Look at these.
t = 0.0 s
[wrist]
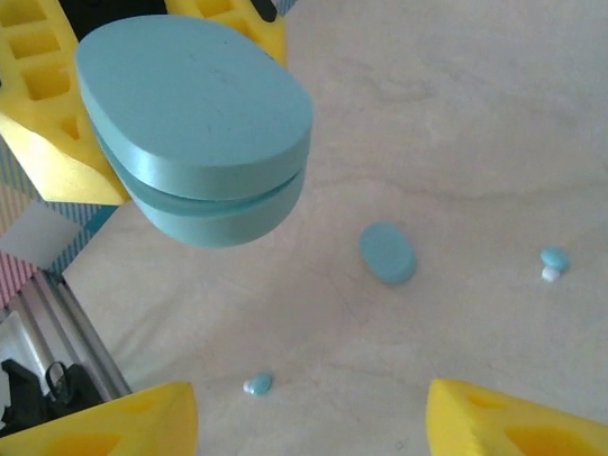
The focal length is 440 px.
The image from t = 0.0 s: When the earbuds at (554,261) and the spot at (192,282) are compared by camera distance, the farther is the spot at (192,282).
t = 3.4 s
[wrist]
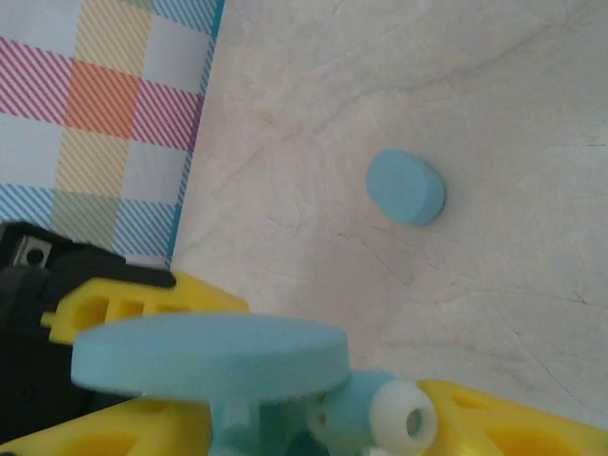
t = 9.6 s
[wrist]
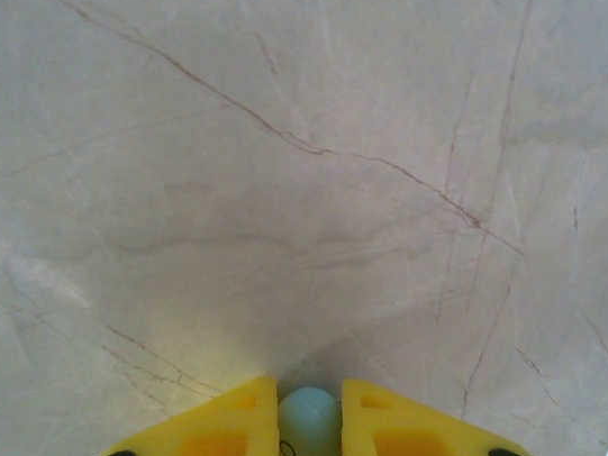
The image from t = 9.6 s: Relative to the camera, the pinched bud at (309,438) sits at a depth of 8.2 centimetres.
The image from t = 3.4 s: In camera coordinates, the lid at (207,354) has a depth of 6.8 centimetres.
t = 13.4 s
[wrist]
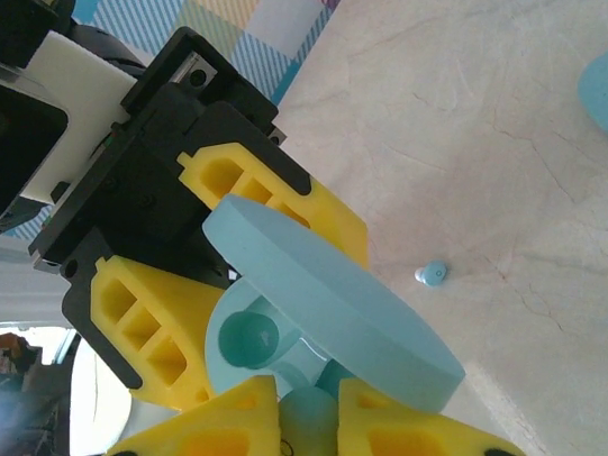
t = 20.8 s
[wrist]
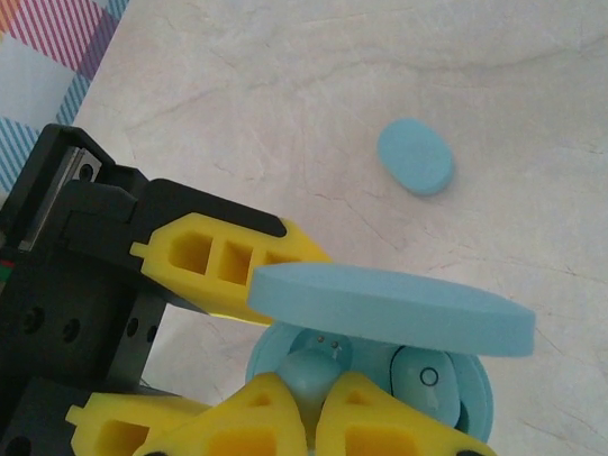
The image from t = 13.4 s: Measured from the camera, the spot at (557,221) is 29.4 centimetres away.
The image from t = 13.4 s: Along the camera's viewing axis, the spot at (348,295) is 7.7 centimetres out.
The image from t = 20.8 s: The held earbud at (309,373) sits 8.5 centimetres from the camera.
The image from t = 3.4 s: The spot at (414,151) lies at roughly 31.9 centimetres from the camera.
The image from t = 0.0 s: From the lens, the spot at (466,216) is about 40.6 centimetres away.
